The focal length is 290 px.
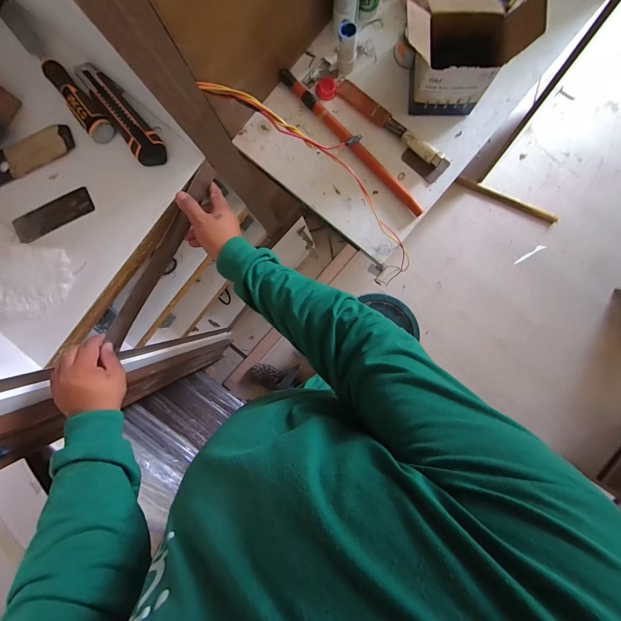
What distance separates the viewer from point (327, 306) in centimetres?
37.3

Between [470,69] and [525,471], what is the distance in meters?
0.576

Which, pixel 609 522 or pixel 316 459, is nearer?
pixel 609 522

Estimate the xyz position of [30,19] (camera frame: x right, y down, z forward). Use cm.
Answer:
(-42.9, -44.6, 43.8)

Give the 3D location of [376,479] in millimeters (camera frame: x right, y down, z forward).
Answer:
(47, 122, 207)

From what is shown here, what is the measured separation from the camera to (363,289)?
1.305 m

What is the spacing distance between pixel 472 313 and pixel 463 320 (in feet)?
0.164

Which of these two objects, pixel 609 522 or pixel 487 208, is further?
pixel 487 208

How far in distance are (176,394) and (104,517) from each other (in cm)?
64.3

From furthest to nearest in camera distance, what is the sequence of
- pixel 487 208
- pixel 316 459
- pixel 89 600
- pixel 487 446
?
pixel 487 208 > pixel 89 600 > pixel 316 459 > pixel 487 446

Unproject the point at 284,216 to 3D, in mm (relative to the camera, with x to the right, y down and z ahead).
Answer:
(-86, -308, 936)

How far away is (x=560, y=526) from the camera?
6.03 inches

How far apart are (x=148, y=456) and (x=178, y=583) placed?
0.552 metres

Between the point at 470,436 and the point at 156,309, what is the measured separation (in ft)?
2.191

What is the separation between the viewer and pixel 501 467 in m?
0.183

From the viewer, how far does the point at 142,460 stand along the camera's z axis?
66.4cm

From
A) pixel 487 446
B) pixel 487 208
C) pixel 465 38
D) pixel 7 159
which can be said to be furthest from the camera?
pixel 487 208

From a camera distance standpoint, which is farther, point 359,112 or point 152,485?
point 152,485

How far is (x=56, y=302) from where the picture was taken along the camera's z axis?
1.479 feet

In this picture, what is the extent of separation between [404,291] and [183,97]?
1143 millimetres

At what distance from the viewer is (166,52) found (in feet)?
0.936

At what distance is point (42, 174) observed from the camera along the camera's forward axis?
0.447m

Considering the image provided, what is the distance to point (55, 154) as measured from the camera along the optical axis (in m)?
0.447
